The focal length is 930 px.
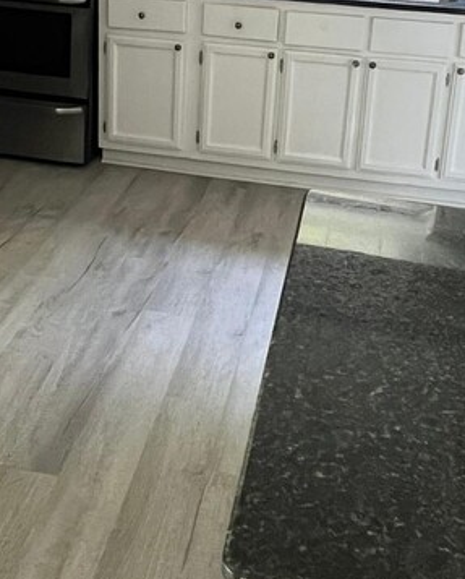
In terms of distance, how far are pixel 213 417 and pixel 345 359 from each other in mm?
1392

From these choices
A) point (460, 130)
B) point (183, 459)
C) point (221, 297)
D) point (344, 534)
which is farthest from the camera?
point (460, 130)

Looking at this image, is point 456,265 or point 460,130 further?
point 460,130

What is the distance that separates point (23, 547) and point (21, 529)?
6cm

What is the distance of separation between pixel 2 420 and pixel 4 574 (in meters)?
0.55

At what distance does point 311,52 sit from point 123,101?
2.90ft

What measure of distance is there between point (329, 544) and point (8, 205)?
10.1 ft

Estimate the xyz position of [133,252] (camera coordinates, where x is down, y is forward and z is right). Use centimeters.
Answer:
(-14, 351, -37)

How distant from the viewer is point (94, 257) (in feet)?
11.3

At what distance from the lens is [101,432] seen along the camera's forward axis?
252cm

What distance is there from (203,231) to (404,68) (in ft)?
3.51

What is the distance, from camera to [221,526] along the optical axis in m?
2.23

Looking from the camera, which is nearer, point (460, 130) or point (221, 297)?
point (221, 297)

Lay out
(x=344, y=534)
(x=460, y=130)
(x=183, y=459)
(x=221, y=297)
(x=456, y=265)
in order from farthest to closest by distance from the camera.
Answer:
1. (x=460, y=130)
2. (x=221, y=297)
3. (x=183, y=459)
4. (x=456, y=265)
5. (x=344, y=534)

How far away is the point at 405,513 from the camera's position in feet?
3.32

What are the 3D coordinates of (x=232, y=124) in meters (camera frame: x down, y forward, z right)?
(-0.74, 4.09, 0.00)

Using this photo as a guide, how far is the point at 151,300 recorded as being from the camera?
3.19 meters

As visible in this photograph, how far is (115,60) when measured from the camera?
4.05 metres

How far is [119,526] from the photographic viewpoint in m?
2.22

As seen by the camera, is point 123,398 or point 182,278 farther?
point 182,278

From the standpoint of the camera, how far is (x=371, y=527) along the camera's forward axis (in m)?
0.99

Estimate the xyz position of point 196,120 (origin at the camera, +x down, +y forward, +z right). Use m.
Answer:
(-0.76, 4.12, -0.16)

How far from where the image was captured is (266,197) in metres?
4.11
